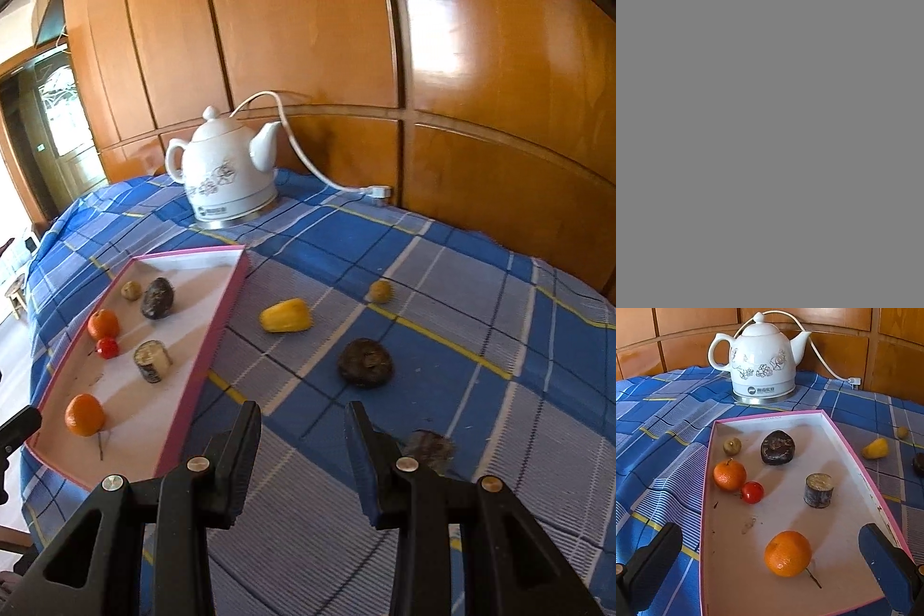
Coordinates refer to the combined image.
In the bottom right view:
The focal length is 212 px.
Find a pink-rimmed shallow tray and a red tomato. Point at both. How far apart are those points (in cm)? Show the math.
Pink-rimmed shallow tray: at (872, 494), depth ~ 21.9 cm
Red tomato: at (752, 492), depth ~ 23.0 cm
Offset in the image plane ~ 13.5 cm
Depth offset = 23.0 - 21.9 = 1.1 cm
Total distance = sqrt(offset in the image plane**2 + depth offset**2) = sqrt(13.5**2 + 1.1**2) = 13.5 cm
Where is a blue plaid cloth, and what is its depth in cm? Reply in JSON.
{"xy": [627, 442], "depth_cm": 34.0}
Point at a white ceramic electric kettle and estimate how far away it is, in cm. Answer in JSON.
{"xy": [759, 366], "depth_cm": 39.3}
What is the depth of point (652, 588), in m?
0.067
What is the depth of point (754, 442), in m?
0.333
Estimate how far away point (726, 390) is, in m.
0.508
